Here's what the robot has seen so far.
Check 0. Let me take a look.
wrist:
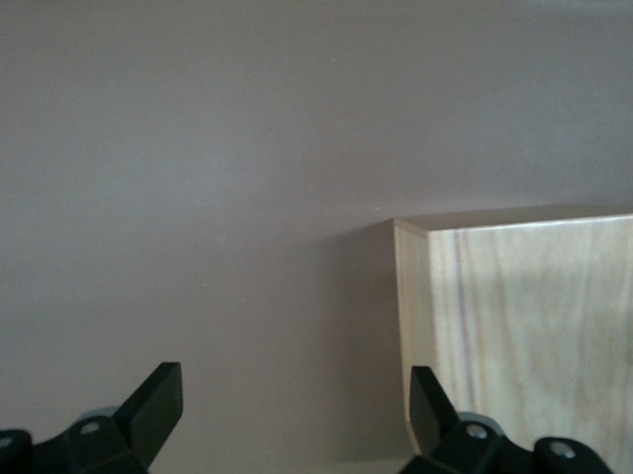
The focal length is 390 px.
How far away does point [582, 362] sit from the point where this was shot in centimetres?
40.9
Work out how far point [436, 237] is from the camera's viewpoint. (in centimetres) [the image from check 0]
40.0
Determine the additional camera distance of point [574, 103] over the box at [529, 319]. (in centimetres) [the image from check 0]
17.8
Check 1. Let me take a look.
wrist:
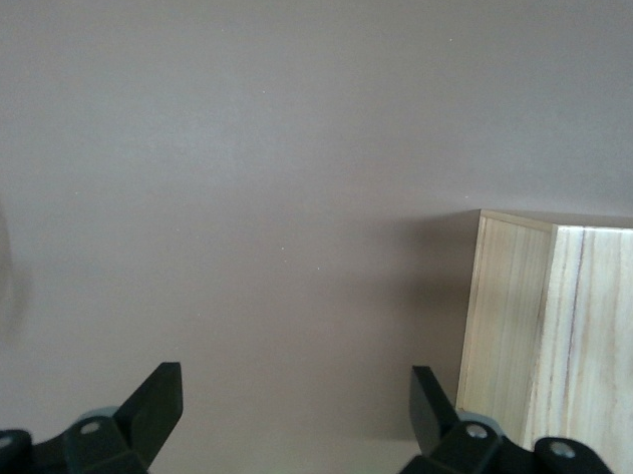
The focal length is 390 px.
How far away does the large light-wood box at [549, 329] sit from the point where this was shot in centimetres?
41.6
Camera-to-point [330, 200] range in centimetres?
61.5
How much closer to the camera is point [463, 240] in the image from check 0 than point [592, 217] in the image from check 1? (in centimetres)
14.3
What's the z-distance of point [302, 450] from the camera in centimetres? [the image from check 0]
65.5
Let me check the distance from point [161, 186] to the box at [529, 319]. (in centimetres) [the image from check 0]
54.0
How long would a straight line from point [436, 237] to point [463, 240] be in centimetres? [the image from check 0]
2.8
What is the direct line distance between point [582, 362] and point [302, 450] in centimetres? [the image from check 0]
45.8
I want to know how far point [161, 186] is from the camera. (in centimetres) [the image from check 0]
61.3
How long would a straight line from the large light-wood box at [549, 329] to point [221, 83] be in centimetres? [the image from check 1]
55.1
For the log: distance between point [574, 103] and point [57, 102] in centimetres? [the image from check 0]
79.3
